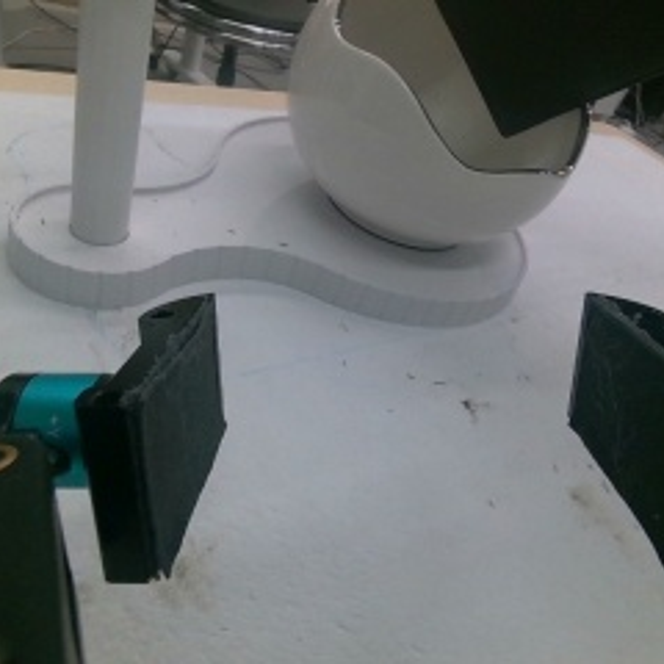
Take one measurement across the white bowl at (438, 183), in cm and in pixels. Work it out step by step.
Physical size ~ 12.1 cm
Edges: (299, 46), (537, 212)
Apparent size = sqrt((537 - 299)**2 + (212 - 46)**2) = 290 px
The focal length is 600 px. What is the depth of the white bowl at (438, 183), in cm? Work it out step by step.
Distance from the camera = focal length * physical size / apparent size = 600 * 12.1 / 290 = 25.0 cm
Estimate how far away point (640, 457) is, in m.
0.090
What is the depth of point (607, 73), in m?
0.193
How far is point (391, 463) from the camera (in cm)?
19.8
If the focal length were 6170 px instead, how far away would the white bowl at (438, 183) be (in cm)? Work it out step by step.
Distance from the camera = focal length * physical size / apparent size = 6170 * 12.1 / 290 = 257.4 cm
